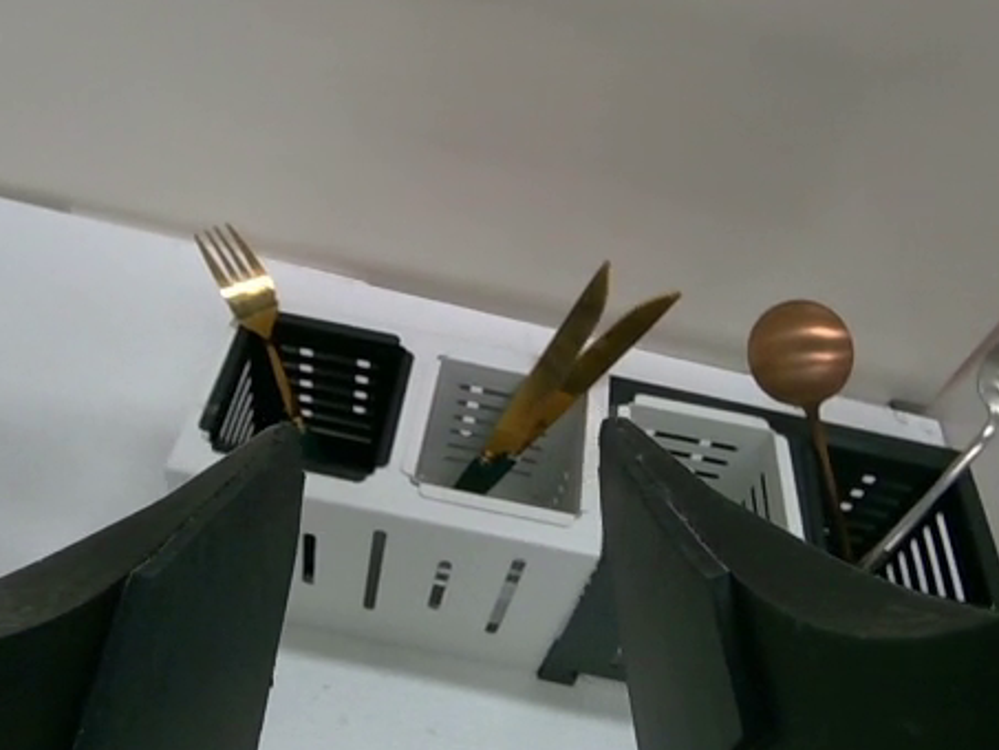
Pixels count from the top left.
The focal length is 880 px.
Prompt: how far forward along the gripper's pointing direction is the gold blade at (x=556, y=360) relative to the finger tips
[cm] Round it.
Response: approx. 17 cm

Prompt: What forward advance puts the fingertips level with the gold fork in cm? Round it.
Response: approx. 20 cm

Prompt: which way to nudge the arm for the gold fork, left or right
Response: left

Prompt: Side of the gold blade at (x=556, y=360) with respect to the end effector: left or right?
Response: right

